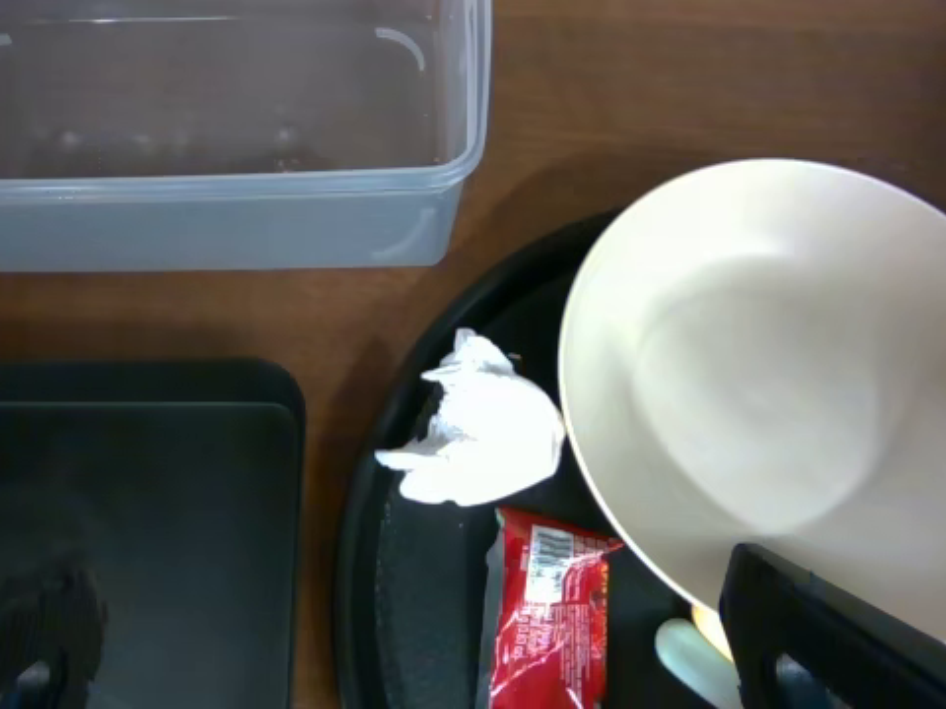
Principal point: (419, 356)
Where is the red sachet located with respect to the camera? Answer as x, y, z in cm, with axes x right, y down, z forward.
(5.1, 10.8, 25.9)

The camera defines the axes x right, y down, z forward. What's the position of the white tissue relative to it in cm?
(2.8, 3.7, 25.8)

